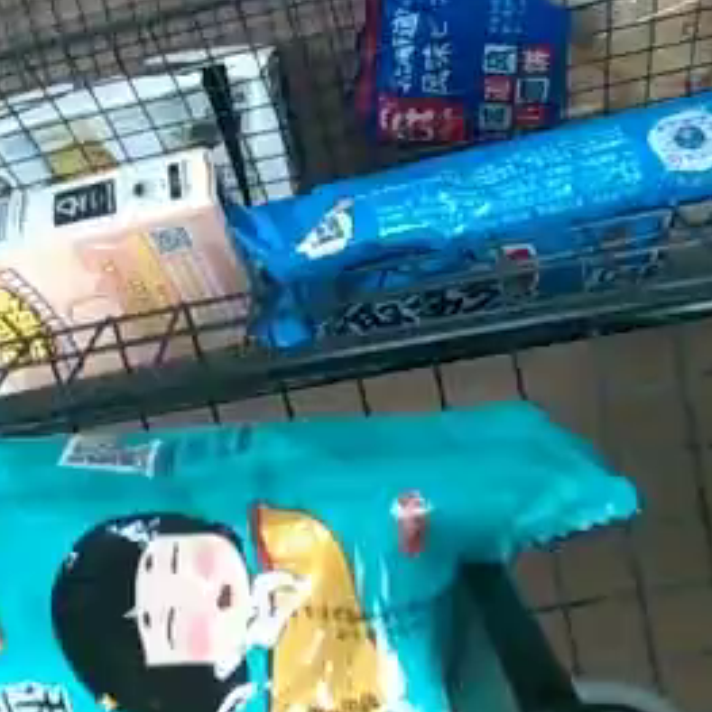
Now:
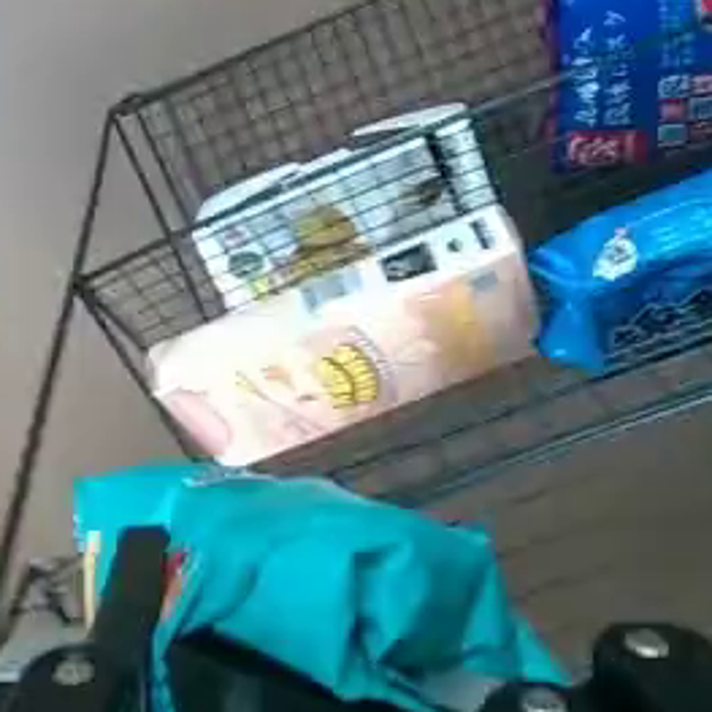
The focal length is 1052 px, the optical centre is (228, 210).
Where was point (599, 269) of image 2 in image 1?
[305, 244]
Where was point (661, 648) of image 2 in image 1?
on the gripper
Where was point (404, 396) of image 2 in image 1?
[90, 363]
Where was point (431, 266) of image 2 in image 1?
[110, 209]
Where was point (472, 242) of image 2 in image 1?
[162, 187]
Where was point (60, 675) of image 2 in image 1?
on the gripper
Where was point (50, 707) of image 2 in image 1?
on the gripper
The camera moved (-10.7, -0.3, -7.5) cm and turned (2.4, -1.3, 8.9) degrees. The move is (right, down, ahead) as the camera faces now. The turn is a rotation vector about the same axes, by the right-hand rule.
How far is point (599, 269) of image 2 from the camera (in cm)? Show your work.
Match in image 1: (305, 244)
Lens distortion: small
Corrected for the turn = (305, 244) rotated by (-2.4, 1.3, -8.9) degrees = (337, 274)
Disparity in x = 337 - 599 = -262 px
Pixels from centre = 337 - 228 = 109 px
Depth = (focal length × move right - pixels from centre × move ahead) / disparity = (1052 × (-10.7) - 109 × (-7.5)) / (-262) = (-11256.4 - (-817.5)) / (-262) = -10438.9 / (-262) = 39.8 cm
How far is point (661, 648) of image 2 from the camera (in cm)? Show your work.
Match in image 1: it moves with the camera, so can't triangulate
Estimated depth ≈ 10.6 cm
